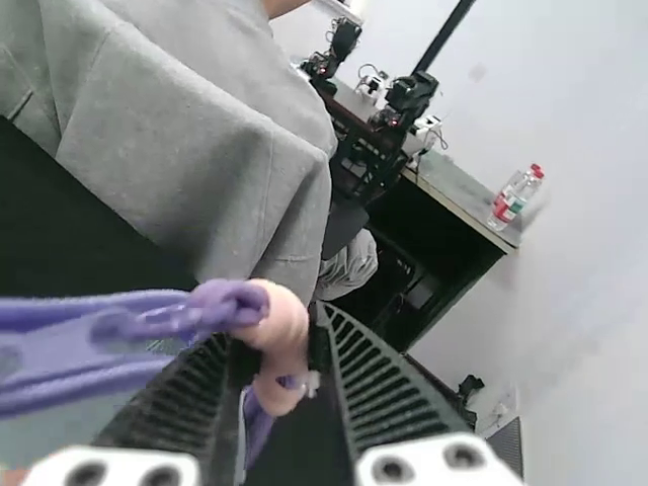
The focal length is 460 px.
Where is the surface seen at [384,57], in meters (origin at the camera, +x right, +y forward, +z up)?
(0.249, 1.748, 0.681)

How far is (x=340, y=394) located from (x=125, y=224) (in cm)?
38.2

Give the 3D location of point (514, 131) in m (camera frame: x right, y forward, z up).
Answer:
(0.671, 1.578, 0.361)

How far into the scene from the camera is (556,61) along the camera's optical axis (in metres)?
1.496

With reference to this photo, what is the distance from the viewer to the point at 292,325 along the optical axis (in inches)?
4.52

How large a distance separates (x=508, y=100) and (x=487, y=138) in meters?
0.138

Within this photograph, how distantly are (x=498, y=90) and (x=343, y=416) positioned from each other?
1.719 m

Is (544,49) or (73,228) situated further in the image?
(544,49)

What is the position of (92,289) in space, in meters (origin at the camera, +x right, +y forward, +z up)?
(-0.176, 0.359, -0.041)

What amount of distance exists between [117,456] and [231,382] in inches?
1.07

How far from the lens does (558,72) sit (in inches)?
58.77

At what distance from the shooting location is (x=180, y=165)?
1.576ft

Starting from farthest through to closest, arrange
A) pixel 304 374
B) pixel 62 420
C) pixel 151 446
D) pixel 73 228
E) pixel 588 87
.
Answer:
pixel 588 87 > pixel 73 228 > pixel 62 420 > pixel 304 374 > pixel 151 446

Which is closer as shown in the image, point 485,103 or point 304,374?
point 304,374

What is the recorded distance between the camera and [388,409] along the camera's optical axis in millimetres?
88

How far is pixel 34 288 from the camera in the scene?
13.19 inches

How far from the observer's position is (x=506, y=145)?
5.234ft

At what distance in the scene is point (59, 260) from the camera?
1.190ft

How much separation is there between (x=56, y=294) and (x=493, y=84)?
1601mm

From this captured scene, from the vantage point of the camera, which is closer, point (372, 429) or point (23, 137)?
point (372, 429)

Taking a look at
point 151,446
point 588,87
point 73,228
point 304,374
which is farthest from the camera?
point 588,87

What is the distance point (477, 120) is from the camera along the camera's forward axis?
164.6cm
